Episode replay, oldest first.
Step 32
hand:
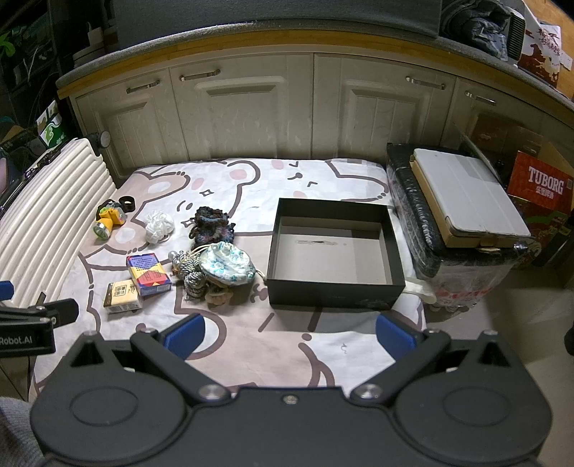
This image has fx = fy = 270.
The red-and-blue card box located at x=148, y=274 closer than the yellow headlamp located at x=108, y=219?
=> yes
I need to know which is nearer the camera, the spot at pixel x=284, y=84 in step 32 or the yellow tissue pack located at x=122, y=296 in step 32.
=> the yellow tissue pack located at x=122, y=296 in step 32
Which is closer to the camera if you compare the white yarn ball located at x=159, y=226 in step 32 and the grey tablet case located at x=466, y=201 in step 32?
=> the grey tablet case
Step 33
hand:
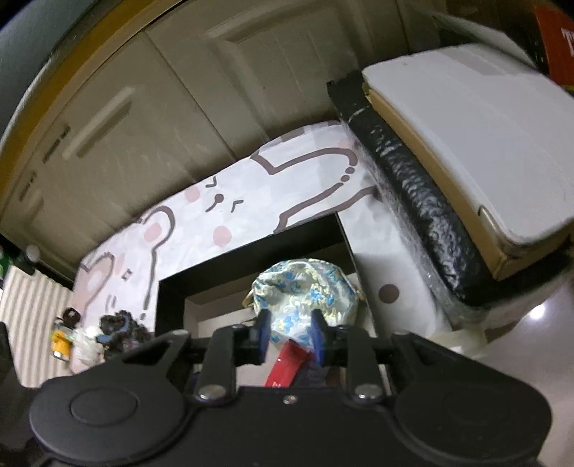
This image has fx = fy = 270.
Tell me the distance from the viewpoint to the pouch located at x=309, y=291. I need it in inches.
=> 9.0 inches
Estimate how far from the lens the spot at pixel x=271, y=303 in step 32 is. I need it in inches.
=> 16.2 inches
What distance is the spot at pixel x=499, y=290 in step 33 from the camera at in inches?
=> 5.2 inches
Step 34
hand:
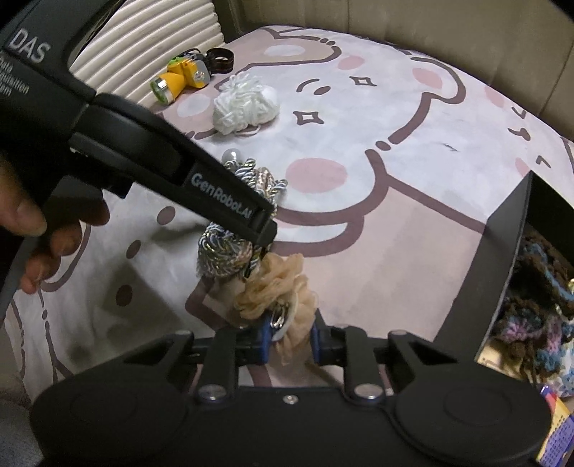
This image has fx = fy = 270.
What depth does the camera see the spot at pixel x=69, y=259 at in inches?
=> 8.8 inches
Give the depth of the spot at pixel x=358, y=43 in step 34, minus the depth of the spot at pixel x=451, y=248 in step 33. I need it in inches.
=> 5.9 inches
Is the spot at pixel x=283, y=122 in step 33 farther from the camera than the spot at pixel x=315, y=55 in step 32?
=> no
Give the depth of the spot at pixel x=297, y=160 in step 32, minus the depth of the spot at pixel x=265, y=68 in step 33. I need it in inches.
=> 13.1 inches
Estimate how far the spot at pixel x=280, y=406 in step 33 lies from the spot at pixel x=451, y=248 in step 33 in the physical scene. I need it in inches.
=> 6.3 inches
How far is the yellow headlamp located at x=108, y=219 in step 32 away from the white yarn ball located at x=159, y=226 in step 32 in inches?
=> 6.6 inches
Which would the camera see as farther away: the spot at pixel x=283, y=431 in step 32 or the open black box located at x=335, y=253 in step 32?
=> the open black box located at x=335, y=253 in step 32
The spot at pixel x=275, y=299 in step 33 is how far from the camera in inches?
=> 9.3 inches
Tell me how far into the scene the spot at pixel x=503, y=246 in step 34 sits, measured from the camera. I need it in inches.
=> 4.8 inches
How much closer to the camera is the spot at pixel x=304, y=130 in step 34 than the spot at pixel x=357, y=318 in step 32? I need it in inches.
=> 6.0 inches
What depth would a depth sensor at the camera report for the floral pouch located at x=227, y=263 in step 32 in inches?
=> 16.0 inches
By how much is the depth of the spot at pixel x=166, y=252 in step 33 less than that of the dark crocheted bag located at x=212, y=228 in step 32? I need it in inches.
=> 2.8 inches
